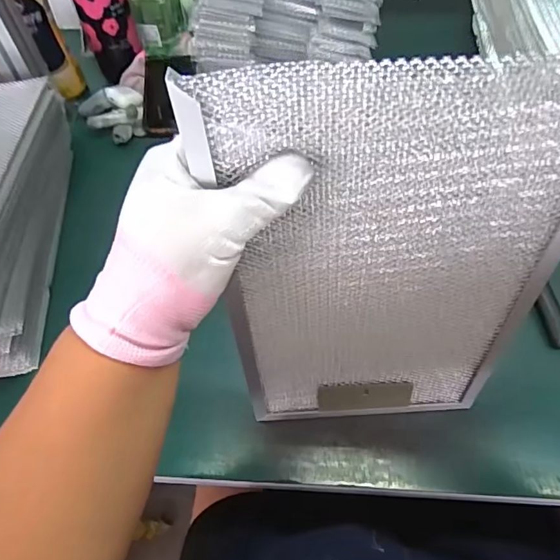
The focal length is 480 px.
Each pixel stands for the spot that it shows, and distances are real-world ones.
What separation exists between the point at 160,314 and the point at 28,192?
1.247 feet

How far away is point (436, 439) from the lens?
0.539 meters

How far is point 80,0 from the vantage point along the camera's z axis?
0.680m

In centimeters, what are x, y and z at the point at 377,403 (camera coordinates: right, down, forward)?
(9.4, 12.0, 44.1)

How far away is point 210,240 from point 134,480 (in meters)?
0.150

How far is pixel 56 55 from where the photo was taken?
709 mm

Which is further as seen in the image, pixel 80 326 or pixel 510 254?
pixel 510 254

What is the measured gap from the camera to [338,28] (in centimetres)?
57.5

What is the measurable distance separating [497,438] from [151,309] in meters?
0.442

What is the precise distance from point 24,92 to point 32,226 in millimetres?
212

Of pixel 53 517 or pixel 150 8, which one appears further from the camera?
pixel 150 8

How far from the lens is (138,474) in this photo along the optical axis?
0.270 metres

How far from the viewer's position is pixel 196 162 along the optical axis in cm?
22.6

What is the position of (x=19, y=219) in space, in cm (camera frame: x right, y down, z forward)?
(-26.8, -5.9, 51.2)

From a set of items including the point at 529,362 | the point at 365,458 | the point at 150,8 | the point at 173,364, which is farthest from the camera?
the point at 150,8

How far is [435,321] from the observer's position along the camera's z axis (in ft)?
1.120

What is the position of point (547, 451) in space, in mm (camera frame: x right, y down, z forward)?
(281, 182, 474)

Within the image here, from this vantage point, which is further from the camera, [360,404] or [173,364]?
[360,404]

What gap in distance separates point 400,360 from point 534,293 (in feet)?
0.404

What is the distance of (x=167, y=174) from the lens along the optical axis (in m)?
0.232

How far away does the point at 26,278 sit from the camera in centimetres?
51.6

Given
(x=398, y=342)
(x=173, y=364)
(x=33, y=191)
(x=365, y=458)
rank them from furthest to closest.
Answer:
(x=33, y=191), (x=365, y=458), (x=398, y=342), (x=173, y=364)

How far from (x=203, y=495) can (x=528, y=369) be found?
0.432 m
